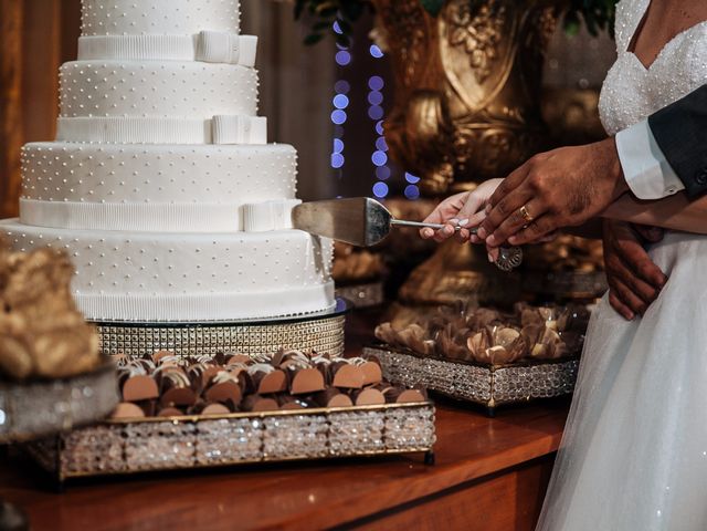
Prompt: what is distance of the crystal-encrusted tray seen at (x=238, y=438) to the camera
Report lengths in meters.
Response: 1.629 m

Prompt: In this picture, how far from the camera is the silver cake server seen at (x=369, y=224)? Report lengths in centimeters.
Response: 200.6 cm

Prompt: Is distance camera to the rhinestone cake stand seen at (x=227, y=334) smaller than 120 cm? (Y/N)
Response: N

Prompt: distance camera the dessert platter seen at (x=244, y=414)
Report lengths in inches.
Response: 63.9 in

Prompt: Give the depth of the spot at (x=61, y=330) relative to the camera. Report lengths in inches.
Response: 55.9 in

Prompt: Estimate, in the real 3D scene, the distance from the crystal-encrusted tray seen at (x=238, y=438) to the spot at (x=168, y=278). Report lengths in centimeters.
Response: 38.2 cm

